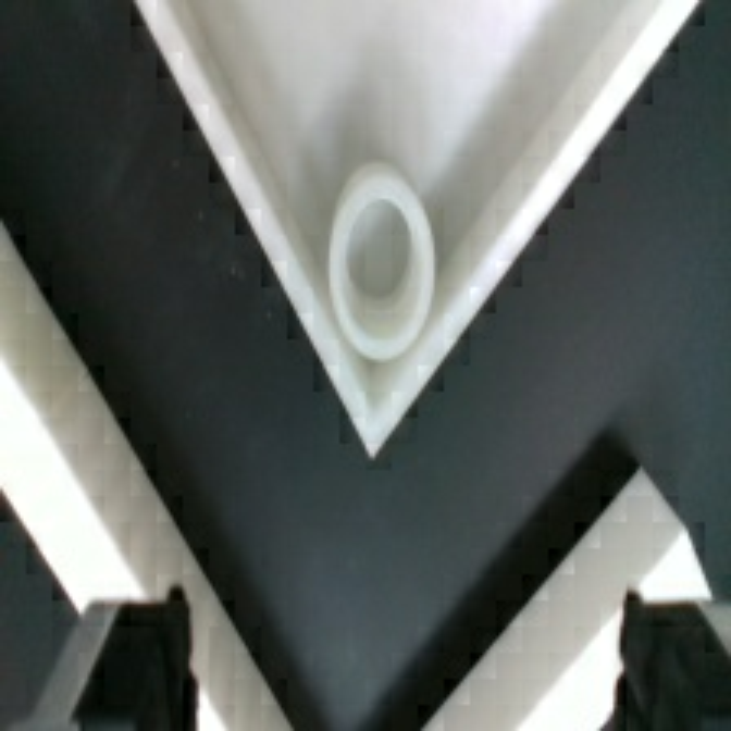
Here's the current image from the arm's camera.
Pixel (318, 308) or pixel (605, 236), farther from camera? pixel (605, 236)
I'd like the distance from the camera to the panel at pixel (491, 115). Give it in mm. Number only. 174
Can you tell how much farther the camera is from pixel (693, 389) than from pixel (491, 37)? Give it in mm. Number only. 26
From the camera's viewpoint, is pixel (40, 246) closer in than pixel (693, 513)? Yep.
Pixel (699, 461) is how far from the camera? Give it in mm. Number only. 202
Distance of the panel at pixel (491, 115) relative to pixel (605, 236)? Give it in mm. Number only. 50
